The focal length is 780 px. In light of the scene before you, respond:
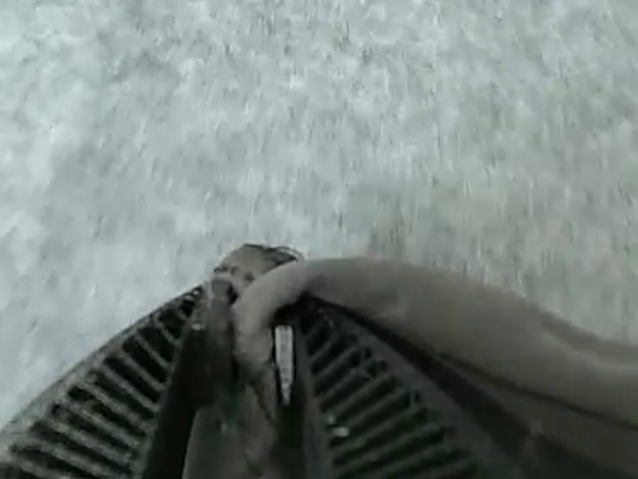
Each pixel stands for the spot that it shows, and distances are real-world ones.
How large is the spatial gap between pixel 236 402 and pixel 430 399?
0.041 metres

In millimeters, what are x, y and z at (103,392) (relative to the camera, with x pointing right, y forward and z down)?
(-28, 102, 20)

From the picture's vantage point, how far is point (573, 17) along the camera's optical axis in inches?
8.97

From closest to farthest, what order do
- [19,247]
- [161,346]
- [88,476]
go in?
[88,476] → [161,346] → [19,247]

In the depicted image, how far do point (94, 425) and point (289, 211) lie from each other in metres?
0.116

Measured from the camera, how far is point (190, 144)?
0.205 m

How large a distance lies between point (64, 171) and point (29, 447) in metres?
0.120

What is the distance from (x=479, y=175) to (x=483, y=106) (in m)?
0.020

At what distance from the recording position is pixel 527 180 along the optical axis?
216mm

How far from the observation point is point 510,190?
0.214m

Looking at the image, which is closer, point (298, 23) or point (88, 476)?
point (88, 476)

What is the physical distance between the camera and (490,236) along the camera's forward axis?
211 mm

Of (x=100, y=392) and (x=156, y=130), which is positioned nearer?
(x=100, y=392)

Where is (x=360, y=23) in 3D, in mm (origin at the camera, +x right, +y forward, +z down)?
(12, 218, -62)

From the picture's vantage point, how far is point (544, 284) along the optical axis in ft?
0.691

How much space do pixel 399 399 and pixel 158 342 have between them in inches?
1.49

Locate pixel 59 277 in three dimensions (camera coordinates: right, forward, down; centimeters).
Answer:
(-6.5, 19.3, 1.0)

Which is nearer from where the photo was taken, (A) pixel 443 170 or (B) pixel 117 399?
(B) pixel 117 399

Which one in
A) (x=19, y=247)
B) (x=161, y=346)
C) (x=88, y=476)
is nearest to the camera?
(x=88, y=476)

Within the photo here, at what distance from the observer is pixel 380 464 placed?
0.299 feet

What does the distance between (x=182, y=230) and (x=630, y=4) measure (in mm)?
147

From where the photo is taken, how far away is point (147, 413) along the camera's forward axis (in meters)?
0.100

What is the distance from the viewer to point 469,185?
0.213 m
